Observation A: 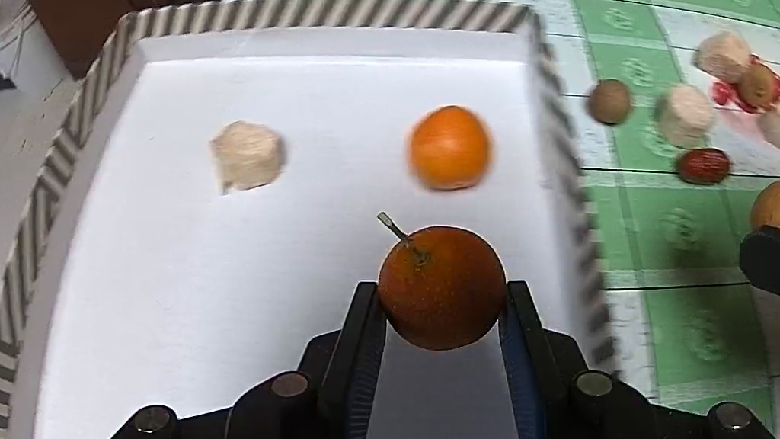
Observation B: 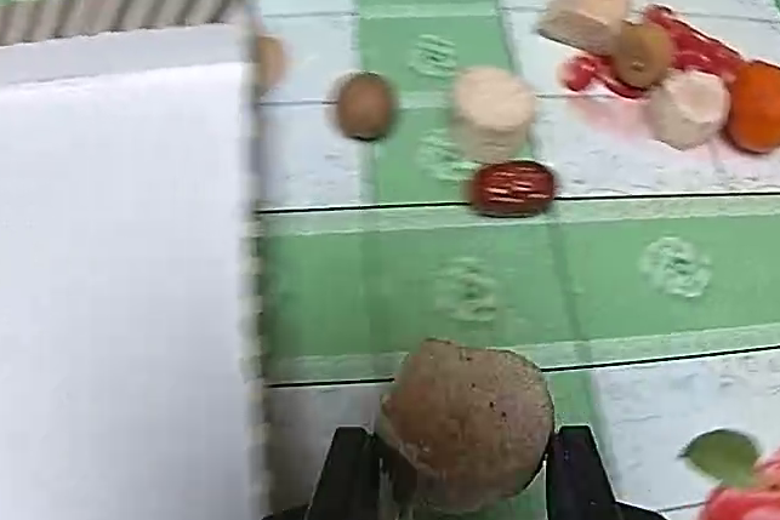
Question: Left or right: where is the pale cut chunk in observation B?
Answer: right

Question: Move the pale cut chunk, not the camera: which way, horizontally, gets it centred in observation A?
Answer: right

